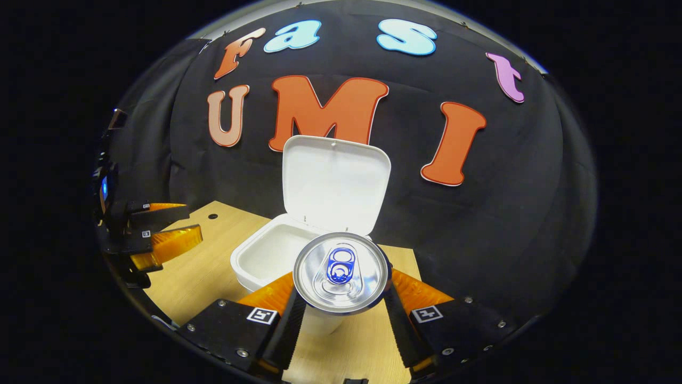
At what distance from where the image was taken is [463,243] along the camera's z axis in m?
0.530

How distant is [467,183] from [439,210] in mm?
149

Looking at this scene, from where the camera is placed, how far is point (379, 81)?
0.343 metres

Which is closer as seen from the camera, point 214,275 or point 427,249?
point 214,275

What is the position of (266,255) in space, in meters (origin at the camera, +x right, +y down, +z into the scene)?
(-0.143, 0.126, 0.282)

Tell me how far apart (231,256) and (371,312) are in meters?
0.427

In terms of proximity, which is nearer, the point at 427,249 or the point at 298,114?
the point at 298,114

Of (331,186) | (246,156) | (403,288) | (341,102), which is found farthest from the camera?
(246,156)

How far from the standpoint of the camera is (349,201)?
11.46 inches

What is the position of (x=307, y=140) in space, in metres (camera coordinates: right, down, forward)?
(-0.056, -0.102, 0.256)

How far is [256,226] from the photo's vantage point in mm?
665

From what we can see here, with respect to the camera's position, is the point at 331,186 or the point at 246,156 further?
the point at 246,156

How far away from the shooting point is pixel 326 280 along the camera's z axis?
106 millimetres

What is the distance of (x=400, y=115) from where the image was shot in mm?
390

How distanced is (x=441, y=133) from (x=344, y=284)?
1.569 ft

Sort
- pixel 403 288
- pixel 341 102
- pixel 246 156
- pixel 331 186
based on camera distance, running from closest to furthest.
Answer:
pixel 403 288 < pixel 331 186 < pixel 341 102 < pixel 246 156

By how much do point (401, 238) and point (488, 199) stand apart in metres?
0.388

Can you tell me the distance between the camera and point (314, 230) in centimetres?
33.2

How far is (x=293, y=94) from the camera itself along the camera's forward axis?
1.302 feet

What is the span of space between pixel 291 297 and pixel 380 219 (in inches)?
21.27

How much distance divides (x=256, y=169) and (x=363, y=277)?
609 mm

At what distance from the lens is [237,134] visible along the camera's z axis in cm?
50.9

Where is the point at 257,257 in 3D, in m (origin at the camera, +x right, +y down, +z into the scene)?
(-0.148, 0.120, 0.252)
